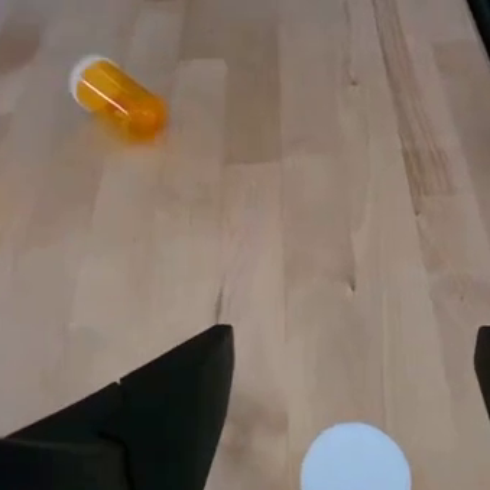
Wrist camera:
If a gripper meant to grasp the rightmost of the bottle seen at (109, 93) or the white cap seen at (356, 477) in the image slipped onto the other one, which did it end up grasping?

The bottle.

If the bottle seen at (109, 93) slides left in the image, does the sideways gap between it and the white cap seen at (356, 477) get smaller?

No.

